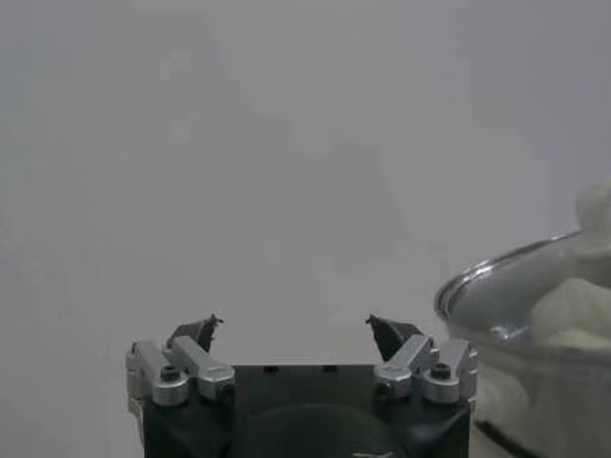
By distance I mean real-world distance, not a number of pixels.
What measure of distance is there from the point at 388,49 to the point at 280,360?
0.448m

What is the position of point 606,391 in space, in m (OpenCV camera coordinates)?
(0.128, 0.069, 0.183)

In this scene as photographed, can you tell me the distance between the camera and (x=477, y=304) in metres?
0.329

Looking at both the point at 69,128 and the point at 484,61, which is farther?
the point at 484,61

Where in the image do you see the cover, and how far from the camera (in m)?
(520, 269), 0.373 m

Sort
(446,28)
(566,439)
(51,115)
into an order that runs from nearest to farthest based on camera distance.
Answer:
(566,439) < (51,115) < (446,28)

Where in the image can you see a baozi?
[587, 311]

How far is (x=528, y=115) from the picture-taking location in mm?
608

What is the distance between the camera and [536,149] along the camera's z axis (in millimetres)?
612

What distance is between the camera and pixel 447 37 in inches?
22.89

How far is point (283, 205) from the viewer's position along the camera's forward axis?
0.544 meters

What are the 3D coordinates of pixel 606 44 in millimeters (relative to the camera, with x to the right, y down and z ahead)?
(432, -266, 624)

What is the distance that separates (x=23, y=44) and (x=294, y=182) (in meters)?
0.369

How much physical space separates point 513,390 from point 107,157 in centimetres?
47.8

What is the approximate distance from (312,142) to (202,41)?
0.622ft

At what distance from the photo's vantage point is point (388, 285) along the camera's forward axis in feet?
1.908

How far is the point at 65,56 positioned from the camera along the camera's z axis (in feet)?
1.547

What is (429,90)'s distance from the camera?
58.0cm

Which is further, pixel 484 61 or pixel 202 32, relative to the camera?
pixel 484 61
